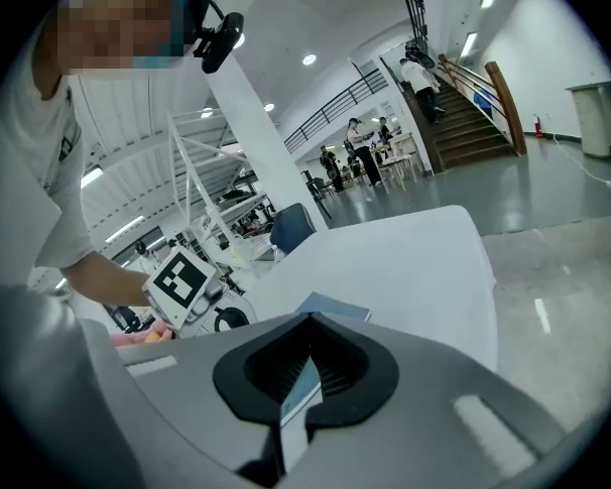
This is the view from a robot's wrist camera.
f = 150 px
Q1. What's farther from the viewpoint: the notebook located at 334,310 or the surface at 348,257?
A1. surface at 348,257

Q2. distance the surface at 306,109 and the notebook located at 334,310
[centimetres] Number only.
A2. 778.2

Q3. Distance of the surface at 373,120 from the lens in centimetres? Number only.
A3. 455.5

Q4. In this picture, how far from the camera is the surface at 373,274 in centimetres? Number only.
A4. 30.2

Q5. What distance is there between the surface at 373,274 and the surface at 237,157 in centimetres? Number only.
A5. 133.2

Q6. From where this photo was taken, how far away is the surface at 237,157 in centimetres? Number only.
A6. 110.7

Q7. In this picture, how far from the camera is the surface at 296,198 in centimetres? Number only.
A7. 116.4

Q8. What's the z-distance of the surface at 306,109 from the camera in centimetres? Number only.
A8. 525.3

